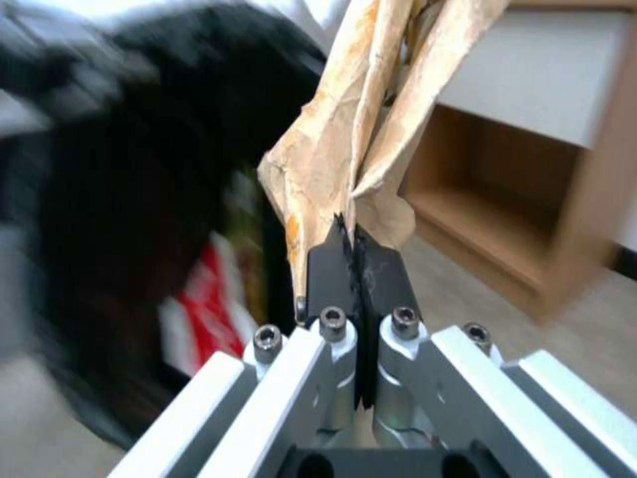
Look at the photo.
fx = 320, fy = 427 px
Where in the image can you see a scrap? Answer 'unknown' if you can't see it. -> (x=345, y=132)
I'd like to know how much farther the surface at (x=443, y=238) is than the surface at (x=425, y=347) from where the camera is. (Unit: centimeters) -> 72.5 cm
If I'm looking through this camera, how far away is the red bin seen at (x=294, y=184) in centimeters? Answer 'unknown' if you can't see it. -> unknown
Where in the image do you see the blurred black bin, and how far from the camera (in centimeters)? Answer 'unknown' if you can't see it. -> (x=133, y=199), 30.3 cm
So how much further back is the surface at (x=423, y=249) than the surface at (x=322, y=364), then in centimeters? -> 75.4 cm
